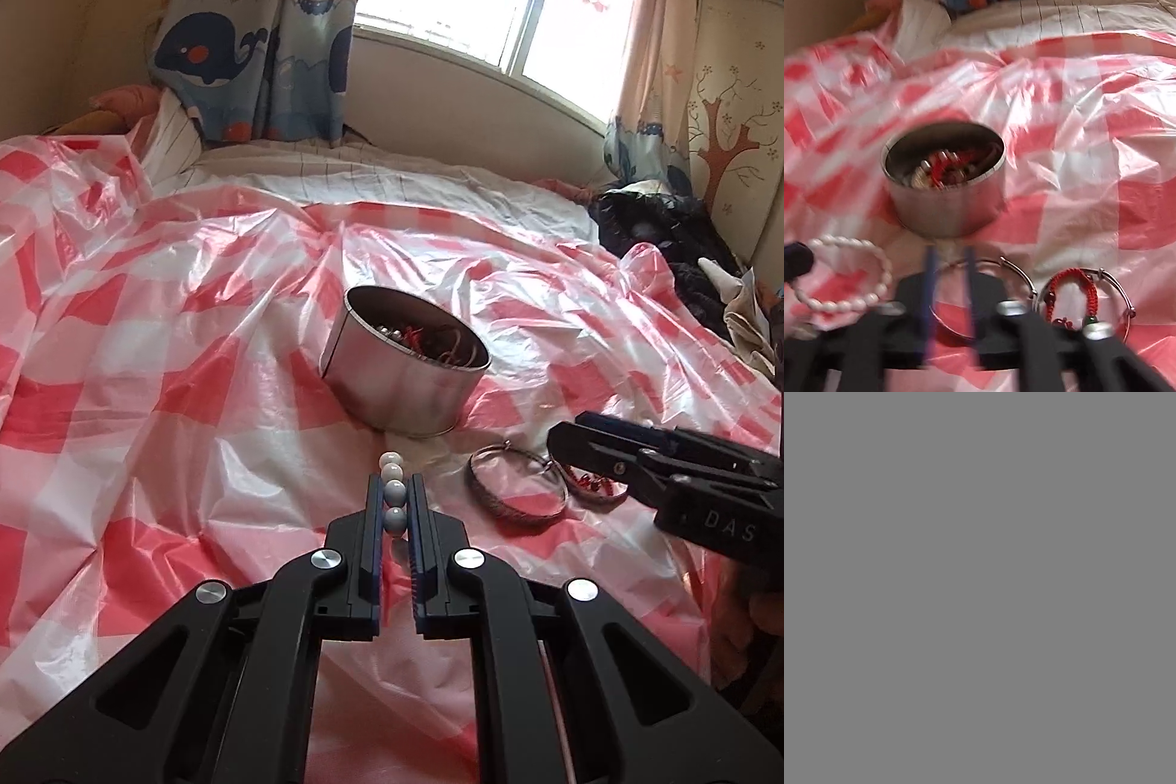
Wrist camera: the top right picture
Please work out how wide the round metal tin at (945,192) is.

3.4 in

